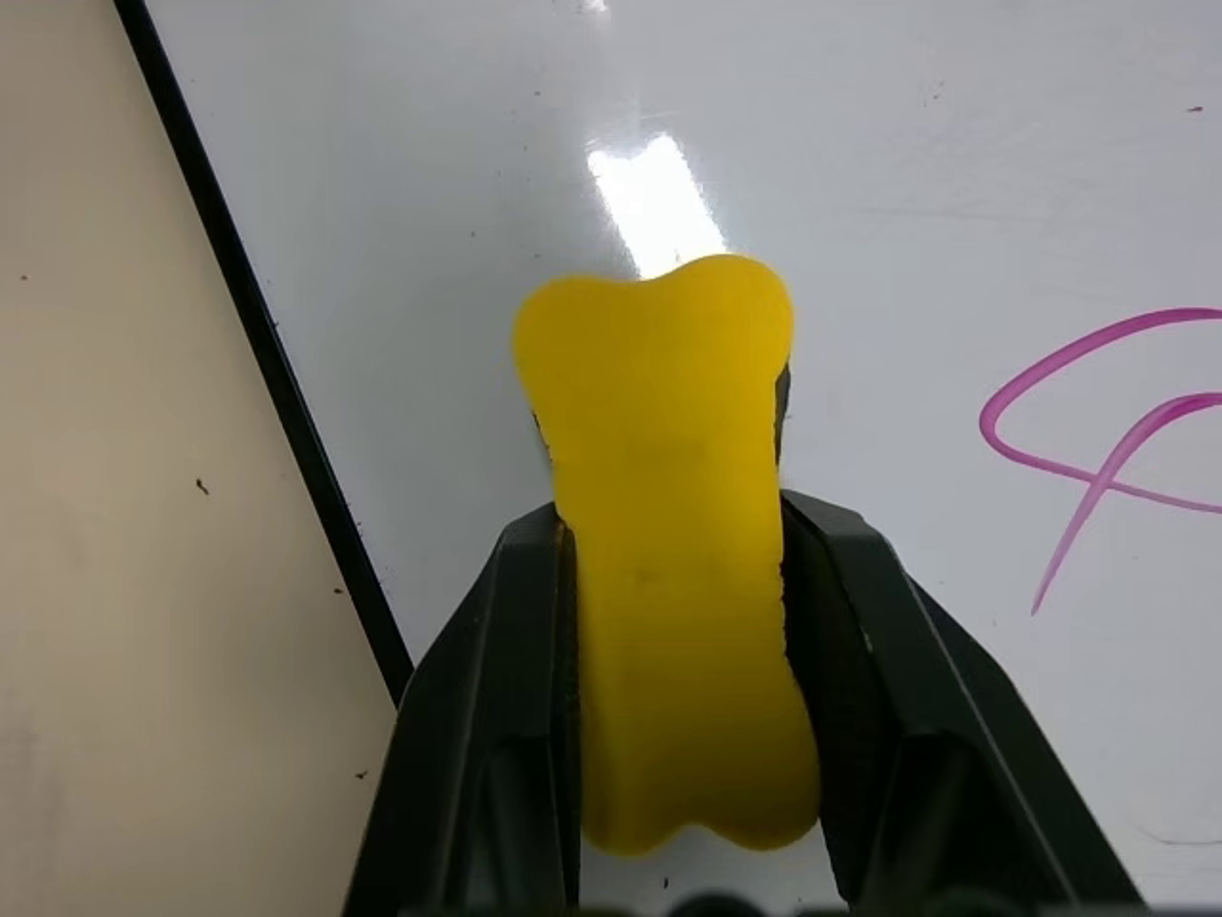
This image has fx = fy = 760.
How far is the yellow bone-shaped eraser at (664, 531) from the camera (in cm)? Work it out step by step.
True span: about 6.0 cm
Endpoints: (650, 280), (681, 827)
Span in the image = sqrt((681 - 650)^2 + (827 - 280)^2) = 548 px
Distance = focal length * true span / span in the image = 760 * 6.0 / 548 = 8.3 cm
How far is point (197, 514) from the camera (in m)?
0.121
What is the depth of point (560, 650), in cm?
6.7
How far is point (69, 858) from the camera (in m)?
0.114
